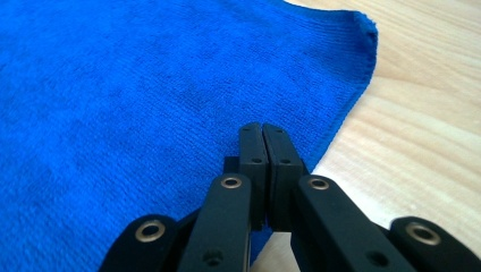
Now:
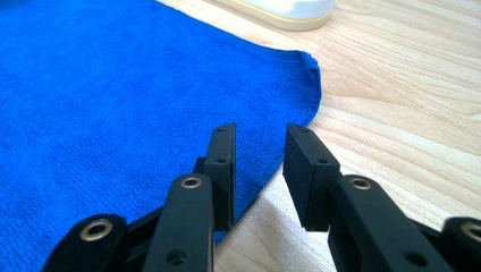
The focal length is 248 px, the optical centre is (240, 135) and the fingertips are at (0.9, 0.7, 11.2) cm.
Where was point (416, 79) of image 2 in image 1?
[449, 58]
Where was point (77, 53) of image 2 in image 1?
[79, 7]
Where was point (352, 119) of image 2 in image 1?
[376, 103]
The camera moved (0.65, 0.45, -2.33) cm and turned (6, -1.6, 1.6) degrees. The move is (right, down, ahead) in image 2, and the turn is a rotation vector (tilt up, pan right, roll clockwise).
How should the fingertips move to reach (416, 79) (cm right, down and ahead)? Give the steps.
Same point in image 1: (449, 58)
Lens distortion: small
With the camera's turn undone = (449, 58) rotated by (-6, 1.6, -1.6) degrees = (453, 78)
Shift in x = 453 − 416 = 37 px
Pixels from centre = 453 − 240 = 213 px
Depth = (focal length × move right − pixels from centre × move ahead) ÷ shift = (248 × 0.65 − 213 × (-2.33)) ÷ 37 = (161.2 − (-496.29)) ÷ 37 = 657.49 ÷ 37 = 17.8 cm
Right of the camera ≈ 12.9 cm
Down from the camera ≈ -4.1 cm
From the fingertips = (right, down, depth) − fingertips = (12.9, -4.1, 17.8) − (0.9, 0.7, 11.2) = (12.0, -4.8, 6.6) cm
Is that point where the fingertips would close? no
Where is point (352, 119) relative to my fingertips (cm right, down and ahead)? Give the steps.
Same point in image 1: (376, 103)
Lens distortion: small
With the camera's turn undone = (376, 103) rotated by (-6, 1.6, -1.6) degrees = (383, 125)
Shift in x = 383 − 352 = 31 px
Pixels from centre = 383 − 240 = 143 px
Depth = (focal length × move right − pixels from centre × move ahead) ÷ shift = (248 × 0.65 − 143 × (-2.33)) ÷ 31 = (161.2 − (-333.19)) ÷ 31 = 494.39 ÷ 31 = 15.9 cm
Right of the camera = (x − centre x) × depth ÷ focal length = (352 − 240) × 15.9 ÷ 248 = 7.2 cm
Down from the camera = (y − centre y) × depth ÷ focal length = (119 − 135) × 15.9 ÷ 248 = -1.0 cm
From the fingertips = (right, down, depth) − fingertips = (7.2, -1.0, 15.9) − (0.9, 0.7, 11.2) = (6.3, -1.7, 4.7) cm
Is that point where the fingertips would close? no
